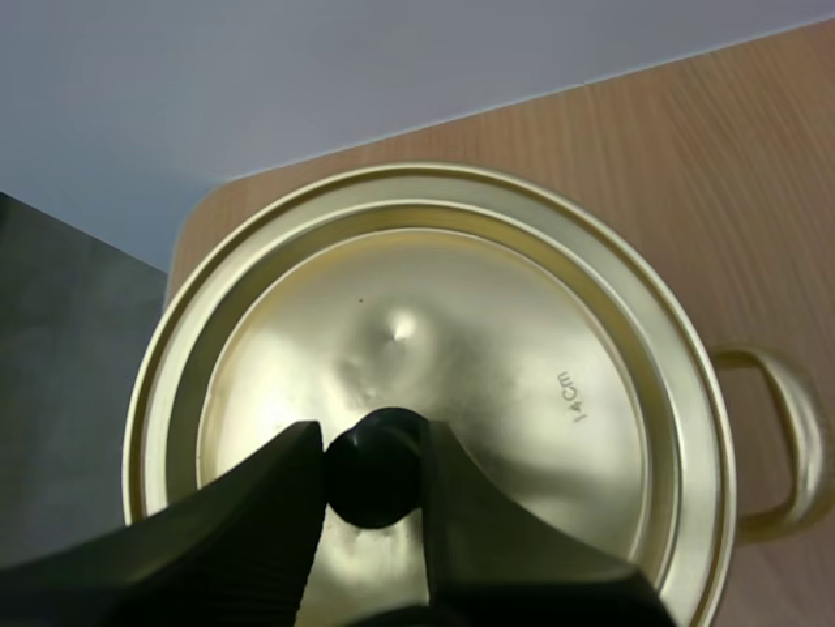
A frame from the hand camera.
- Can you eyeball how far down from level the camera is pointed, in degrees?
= 62
